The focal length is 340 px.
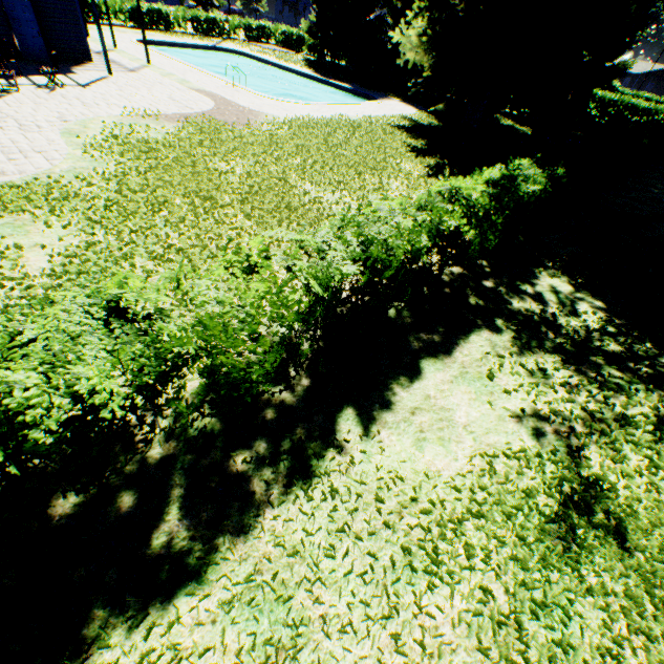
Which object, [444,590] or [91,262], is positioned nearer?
[444,590]

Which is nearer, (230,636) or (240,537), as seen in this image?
(230,636)

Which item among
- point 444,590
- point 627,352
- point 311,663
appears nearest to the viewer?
point 311,663

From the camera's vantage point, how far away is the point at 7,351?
104 inches

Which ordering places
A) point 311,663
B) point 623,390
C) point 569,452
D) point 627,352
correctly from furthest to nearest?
point 627,352, point 623,390, point 569,452, point 311,663

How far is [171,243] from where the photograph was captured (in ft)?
22.3

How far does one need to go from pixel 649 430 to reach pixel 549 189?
6673 millimetres

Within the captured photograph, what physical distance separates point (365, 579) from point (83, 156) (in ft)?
39.2

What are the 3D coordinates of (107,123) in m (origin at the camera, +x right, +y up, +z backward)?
(-7.78, 7.25, -11.66)

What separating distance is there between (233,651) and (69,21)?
26178mm

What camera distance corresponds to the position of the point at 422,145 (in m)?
16.0

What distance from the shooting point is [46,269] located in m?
5.81

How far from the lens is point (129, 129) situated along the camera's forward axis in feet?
37.1

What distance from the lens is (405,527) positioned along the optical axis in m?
3.39

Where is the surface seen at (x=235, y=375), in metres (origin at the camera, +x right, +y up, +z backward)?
(-1.07, -0.47, -3.71)

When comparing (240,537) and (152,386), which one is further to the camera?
(240,537)

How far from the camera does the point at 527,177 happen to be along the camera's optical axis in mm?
8096

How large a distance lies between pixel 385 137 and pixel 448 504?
16305 millimetres

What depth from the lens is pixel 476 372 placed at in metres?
5.35

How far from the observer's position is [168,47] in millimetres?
28992

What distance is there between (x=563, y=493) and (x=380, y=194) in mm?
9286

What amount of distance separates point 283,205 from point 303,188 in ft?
5.20

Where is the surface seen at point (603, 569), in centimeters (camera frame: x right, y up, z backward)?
(259, -225, -319)
